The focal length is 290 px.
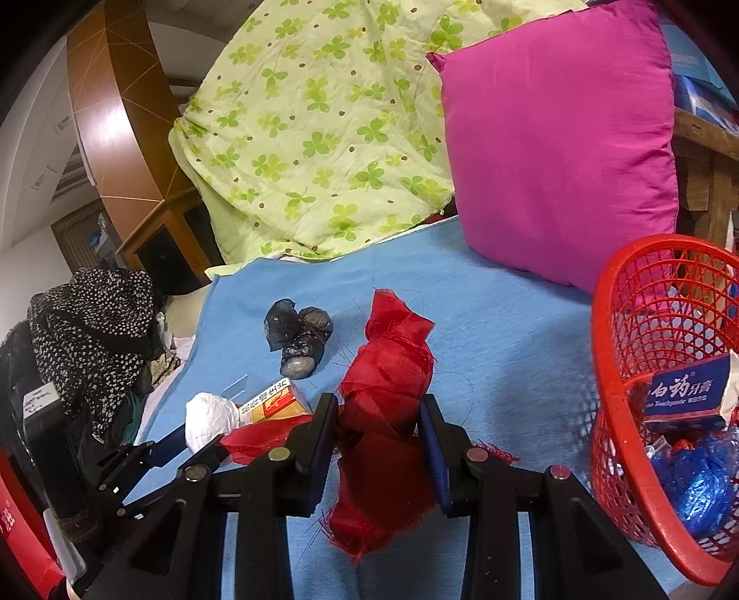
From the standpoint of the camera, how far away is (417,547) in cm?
16.7

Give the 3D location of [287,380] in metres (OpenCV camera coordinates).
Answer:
(-0.099, 0.062, 0.309)

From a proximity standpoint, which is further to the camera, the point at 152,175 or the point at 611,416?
the point at 152,175

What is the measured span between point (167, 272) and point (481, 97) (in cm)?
121.9

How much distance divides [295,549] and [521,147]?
46.1cm

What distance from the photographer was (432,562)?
0.153 m

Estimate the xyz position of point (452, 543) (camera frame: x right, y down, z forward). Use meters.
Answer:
(0.059, 0.162, 0.160)

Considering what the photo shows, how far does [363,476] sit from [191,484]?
6.4 centimetres

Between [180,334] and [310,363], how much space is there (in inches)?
25.62

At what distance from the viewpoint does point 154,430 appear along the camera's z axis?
42.9 centimetres

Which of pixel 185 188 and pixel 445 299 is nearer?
pixel 445 299

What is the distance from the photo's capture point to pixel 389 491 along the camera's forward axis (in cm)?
9.8

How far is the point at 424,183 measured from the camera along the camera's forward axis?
74.9 cm

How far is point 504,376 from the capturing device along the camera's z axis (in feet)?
0.864

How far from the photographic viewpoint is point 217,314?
0.666 meters

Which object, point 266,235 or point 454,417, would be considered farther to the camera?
point 266,235

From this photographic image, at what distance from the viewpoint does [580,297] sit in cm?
29.2
